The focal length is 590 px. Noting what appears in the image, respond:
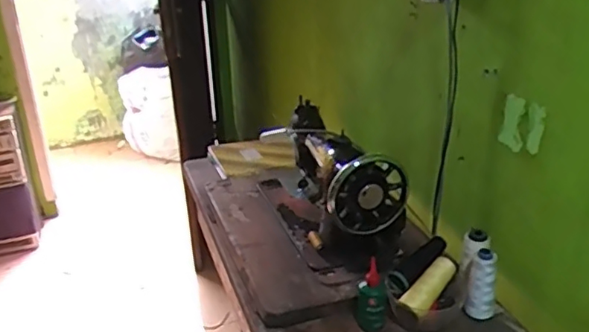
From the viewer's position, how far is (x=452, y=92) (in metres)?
1.064

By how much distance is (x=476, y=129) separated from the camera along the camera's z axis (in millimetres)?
1055

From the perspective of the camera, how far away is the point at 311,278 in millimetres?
1012

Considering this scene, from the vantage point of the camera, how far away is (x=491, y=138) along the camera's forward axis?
1.010 meters

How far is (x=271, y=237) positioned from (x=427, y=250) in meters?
0.306

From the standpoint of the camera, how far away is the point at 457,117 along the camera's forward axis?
1078mm

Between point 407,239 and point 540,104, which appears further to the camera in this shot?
point 407,239

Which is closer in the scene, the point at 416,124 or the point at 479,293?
the point at 479,293

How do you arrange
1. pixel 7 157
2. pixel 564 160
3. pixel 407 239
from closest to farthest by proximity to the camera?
pixel 564 160 → pixel 407 239 → pixel 7 157

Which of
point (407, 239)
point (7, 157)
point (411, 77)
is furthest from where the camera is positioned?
point (7, 157)

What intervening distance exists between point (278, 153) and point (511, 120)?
2.248 feet

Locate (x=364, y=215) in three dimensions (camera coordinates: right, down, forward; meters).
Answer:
(0.117, 0.083, 0.985)

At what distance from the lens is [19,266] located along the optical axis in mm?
2620

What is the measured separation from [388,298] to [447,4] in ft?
1.668

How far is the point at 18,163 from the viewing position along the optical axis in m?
2.663

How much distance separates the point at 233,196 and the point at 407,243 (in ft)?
1.324

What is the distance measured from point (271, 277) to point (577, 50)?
1.931 ft

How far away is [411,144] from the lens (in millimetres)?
1218

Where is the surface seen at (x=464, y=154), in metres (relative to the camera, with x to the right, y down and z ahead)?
(0.314, -0.021, 1.089)

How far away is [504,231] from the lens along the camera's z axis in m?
0.999

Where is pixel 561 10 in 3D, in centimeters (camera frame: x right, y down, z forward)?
(37.4, -21.8, 82.7)

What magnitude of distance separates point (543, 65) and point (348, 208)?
370 millimetres

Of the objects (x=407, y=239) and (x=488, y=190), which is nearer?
(x=488, y=190)
